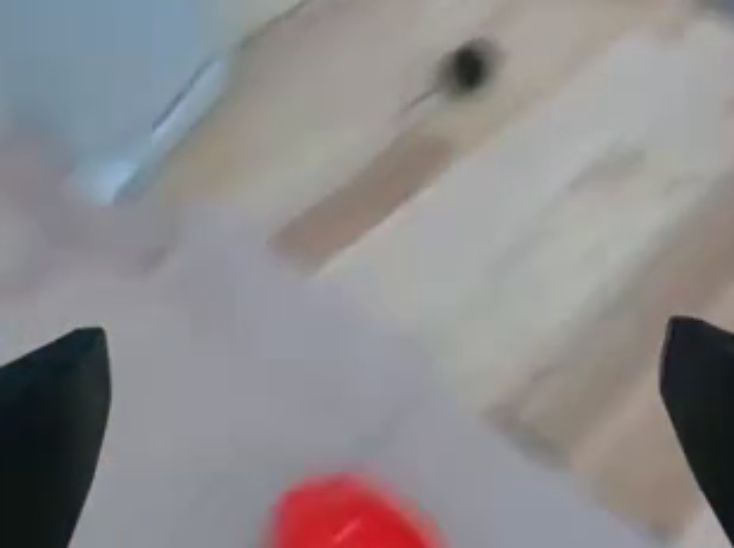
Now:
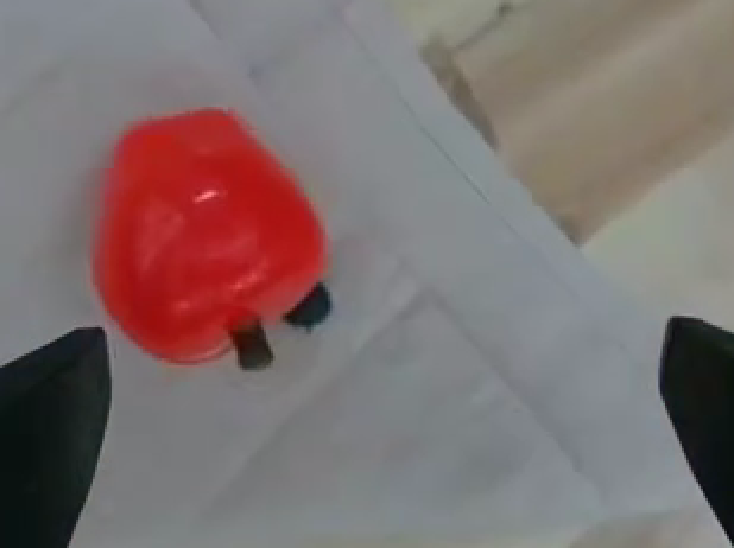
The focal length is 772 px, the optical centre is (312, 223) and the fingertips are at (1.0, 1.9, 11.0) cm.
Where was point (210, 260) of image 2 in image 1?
out of view
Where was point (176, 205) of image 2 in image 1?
[322, 543]
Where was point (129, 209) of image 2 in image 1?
out of view
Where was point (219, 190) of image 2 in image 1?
[352, 525]
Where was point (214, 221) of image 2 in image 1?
out of view
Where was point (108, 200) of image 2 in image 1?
out of view
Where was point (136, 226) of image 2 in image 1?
out of view
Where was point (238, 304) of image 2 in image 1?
out of view
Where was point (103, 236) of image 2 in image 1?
out of view
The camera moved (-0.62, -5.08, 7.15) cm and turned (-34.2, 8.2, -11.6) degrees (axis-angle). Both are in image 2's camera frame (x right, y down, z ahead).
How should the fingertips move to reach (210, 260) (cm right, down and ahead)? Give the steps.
Same point in image 1: out of view, so can't triangulate
Estimated depth ~ 16.9 cm
Right of the camera = (x - centre x) * depth / focal length = (210 - 312) * 16.9 / 772 = -2.2 cm
Down from the camera = (y - centre y) * depth / focal length = (260 - 223) * 16.9 / 772 = 0.8 cm
From the fingertips = (right, down, depth) - fingertips = (-2.2, 0.8, 16.9) - (1.0, 1.9, 11.0) = (-3.2, -1.1, 5.9) cm
Between the fingers? no
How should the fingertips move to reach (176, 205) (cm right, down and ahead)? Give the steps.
Same point in image 1: (322, 543)
Lens distortion: small
With the camera's turn undone = (322, 543) rotated by (34.2, -8.2, 11.6) degrees = (196, 51)
Parallax in y = 51 - 205 = -154 px
Pixels from centre = 51 - 223 = -172 px
Depth = (focal length * move down - pixels from centre * move ahead) / parallax = (772 * (-5.08) - (-172) * 7.15) / (-154) = (-3921.76 - (-1229.8)) / (-154) = -2691.96 / (-154) = 17.5 cm
Right of the camera = (x - centre x) * depth / focal length = (176 - 312) * 17.5 / 772 = -3.1 cm
Down from the camera = (y - centre y) * depth / focal length = (205 - 223) * 17.5 / 772 = -0.4 cm
From the fingertips = (right, down, depth) - fingertips = (-3.1, -0.4, 17.5) - (1.0, 1.9, 11.0) = (-4.1, -2.3, 6.5) cm
Between the fingers? no
